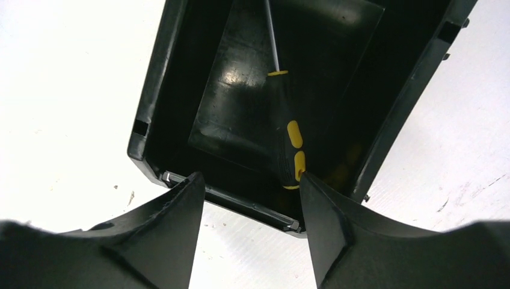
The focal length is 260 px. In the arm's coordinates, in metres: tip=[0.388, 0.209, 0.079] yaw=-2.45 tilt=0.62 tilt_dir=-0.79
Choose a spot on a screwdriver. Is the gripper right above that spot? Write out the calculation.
Screwdriver: at (289, 152)
Where the gripper would land: (258, 151)
Error right in the image ≈ 0.022 m
Error up in the image ≈ 0.009 m
Image right, in the arm's axes = (cos(yaw), sin(yaw)) = (cos(-2.45), sin(-2.45)) = (-0.770, -0.638)
Image up, in the arm's axes = (-sin(yaw), cos(yaw)) = (0.638, -0.770)
Move = error right × image right + error up × image up = 0.022 × (-0.770, -0.638) + 0.009 × (0.638, -0.770) = (-0.011, -0.021) m
New position = tip + move = (0.388, 0.209) + (-0.011, -0.021) = (0.377, 0.188) m
Distance to move = √((-0.011)² + (-0.021)²) = 0.024 m
Lined up (within 0.02 m)? 0.024 ≥ 0.02, so no
